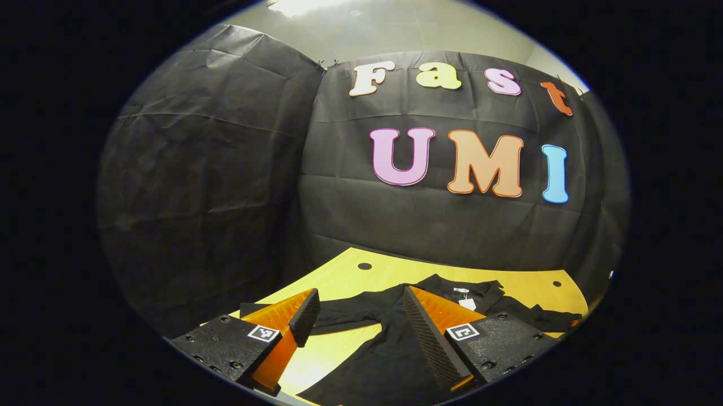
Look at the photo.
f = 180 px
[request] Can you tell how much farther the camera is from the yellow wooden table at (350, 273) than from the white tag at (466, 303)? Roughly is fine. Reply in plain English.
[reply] 7 in more distance.
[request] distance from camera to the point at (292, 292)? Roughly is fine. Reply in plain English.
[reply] Somewhere near 16 in.
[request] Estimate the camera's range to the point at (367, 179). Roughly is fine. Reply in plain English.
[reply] About 33 in from the camera.
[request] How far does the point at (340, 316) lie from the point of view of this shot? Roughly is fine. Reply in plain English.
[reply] Maybe 13 in.
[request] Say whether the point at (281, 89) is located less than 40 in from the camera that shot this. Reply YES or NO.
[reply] YES.
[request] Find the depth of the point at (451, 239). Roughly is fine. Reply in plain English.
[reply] Depth: 26 in.
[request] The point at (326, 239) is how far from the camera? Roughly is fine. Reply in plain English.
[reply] Approximately 36 in.
